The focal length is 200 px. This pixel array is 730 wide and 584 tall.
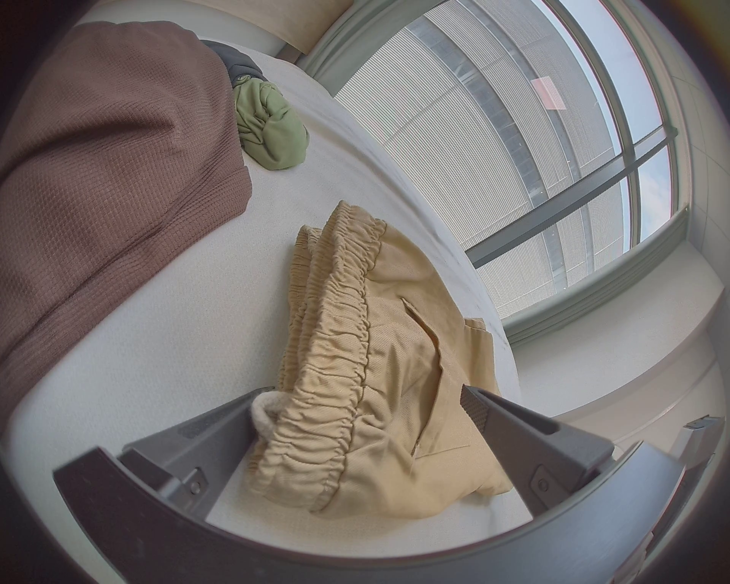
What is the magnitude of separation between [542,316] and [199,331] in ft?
6.665

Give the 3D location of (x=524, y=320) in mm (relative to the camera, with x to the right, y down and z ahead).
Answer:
(1372, 239, 1401)

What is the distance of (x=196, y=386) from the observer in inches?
2.49

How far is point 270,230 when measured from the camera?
134mm

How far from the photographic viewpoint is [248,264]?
0.110 meters

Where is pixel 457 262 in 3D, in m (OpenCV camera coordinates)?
(0.356, -0.117, 0.709)

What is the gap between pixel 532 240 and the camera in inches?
42.94

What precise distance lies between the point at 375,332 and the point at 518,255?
5.182ft

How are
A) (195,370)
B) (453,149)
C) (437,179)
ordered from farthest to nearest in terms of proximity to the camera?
(437,179) → (453,149) → (195,370)

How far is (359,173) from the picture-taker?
32.2 cm

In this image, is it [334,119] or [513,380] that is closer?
[334,119]

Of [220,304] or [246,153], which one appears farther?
[246,153]

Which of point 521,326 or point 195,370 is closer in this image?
point 195,370

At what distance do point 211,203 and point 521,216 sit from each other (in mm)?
1621

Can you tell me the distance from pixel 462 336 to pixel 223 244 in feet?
0.898

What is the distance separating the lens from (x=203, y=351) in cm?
7.2

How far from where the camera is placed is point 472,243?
1323 millimetres

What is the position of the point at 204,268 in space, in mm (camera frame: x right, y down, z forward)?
(-87, -13, 88)

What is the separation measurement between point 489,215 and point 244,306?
149.1 centimetres

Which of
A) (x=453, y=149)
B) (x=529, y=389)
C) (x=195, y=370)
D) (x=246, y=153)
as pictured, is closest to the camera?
(x=195, y=370)

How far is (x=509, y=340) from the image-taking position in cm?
156.2

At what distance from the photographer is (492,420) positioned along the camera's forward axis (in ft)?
0.207

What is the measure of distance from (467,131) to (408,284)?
1.236 metres
